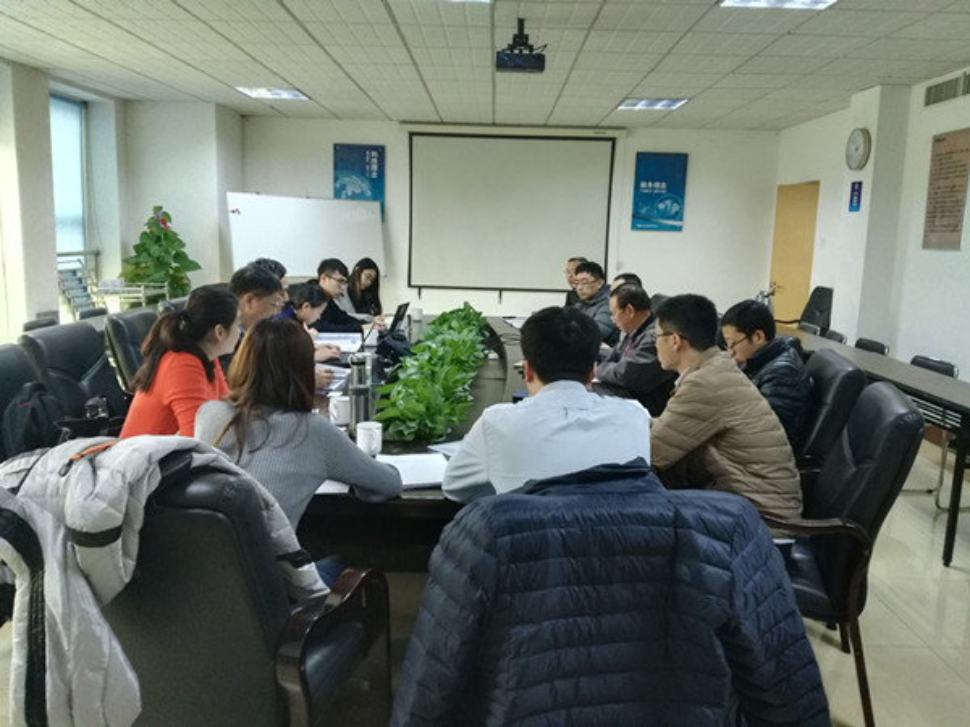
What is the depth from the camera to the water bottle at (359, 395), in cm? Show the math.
Opposite edges: (355, 354), (355, 436)
Actual size across the view ≈ 31.2 cm
Size in pixels = 436 - 354 = 82 px
Focal length ≈ 780 px
Depth = focal length · actual size / size in pixels = 780 · 31.2 / 82 = 296.8 cm
